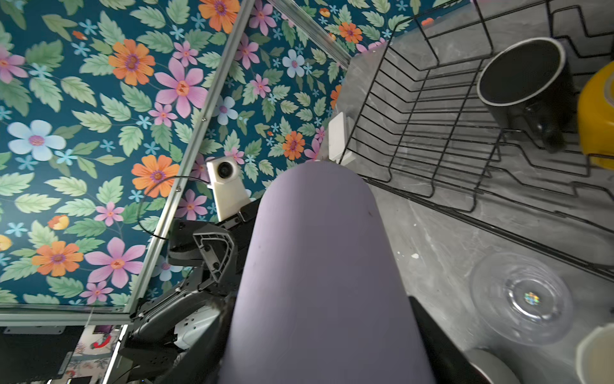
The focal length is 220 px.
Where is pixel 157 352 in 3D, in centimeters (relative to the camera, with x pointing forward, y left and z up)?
(41.9, 32.0, -30.4)

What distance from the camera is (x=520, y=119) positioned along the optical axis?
10.45 inches

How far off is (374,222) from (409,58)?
63.0 cm

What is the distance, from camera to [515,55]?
26.2cm

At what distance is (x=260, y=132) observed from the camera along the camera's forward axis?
77.7 centimetres

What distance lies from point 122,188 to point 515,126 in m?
0.88

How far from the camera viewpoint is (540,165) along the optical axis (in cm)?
30.7

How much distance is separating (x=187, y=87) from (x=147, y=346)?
2.010ft

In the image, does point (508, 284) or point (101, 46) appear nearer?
point (508, 284)

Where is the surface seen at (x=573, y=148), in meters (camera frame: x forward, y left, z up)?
(0.285, -0.335, 0.045)

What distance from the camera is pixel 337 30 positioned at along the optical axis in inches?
29.69

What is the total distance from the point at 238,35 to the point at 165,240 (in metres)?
0.64

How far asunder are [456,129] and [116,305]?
3.297 feet

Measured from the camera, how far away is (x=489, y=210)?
13.48 inches

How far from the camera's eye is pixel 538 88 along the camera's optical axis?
23.4 centimetres

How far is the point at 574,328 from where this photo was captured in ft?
0.81

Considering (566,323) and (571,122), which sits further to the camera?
(571,122)

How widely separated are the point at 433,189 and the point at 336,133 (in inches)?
12.95

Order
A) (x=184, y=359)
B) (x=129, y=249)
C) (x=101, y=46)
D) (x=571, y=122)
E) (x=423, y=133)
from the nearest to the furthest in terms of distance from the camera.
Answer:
(x=184, y=359)
(x=571, y=122)
(x=423, y=133)
(x=101, y=46)
(x=129, y=249)

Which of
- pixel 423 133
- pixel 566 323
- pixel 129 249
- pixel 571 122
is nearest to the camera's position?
pixel 566 323

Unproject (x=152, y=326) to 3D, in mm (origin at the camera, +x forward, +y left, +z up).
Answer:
(397, 313, -243)

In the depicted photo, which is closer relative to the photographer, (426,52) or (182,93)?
(426,52)

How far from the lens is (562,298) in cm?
25.9
